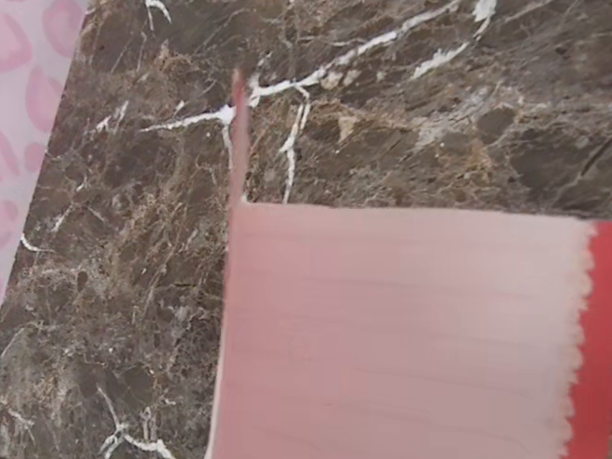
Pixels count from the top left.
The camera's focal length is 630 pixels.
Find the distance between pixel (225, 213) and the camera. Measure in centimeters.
Around 41.8 cm.
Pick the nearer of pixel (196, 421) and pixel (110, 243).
Pixel (196, 421), it seems.
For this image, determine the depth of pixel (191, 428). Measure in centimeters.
37.3 cm from the camera.
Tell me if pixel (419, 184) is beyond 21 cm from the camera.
Yes.
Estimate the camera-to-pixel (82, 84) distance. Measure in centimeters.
59.6 cm from the camera.
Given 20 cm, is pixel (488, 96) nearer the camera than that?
No.
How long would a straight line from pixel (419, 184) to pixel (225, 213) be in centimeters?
Around 13.5 cm, point to point.
